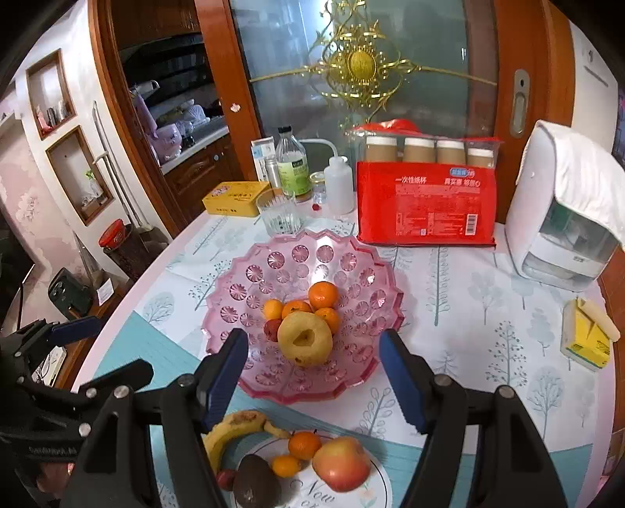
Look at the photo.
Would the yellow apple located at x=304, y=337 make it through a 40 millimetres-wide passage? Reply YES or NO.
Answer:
NO
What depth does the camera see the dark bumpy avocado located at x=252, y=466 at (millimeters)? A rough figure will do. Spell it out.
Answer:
one hundred ninety-six millimetres
